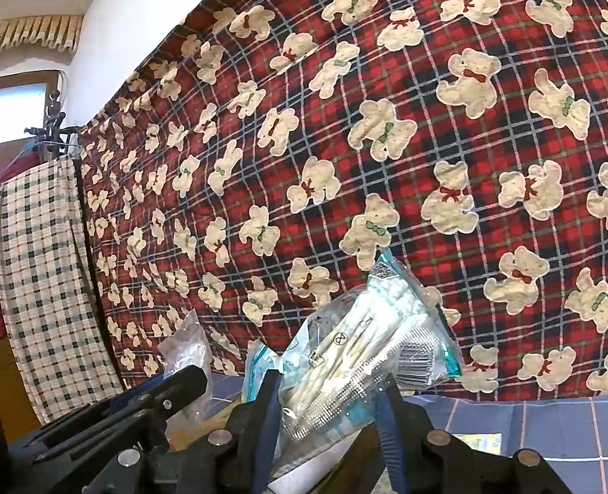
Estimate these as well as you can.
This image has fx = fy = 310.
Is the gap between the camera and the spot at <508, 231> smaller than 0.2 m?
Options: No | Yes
No
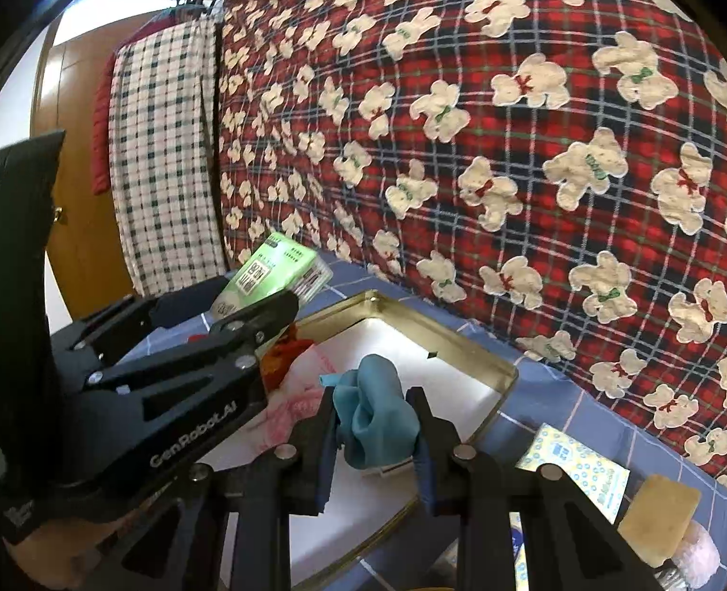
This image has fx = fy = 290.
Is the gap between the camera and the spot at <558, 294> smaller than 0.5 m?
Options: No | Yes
Yes
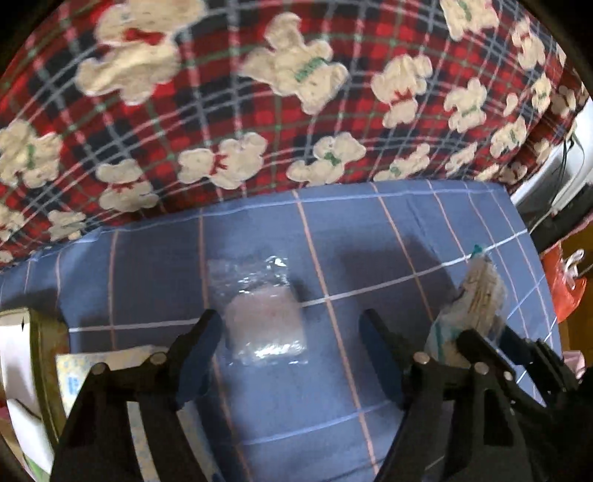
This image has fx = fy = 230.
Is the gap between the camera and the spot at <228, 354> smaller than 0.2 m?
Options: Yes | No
Yes
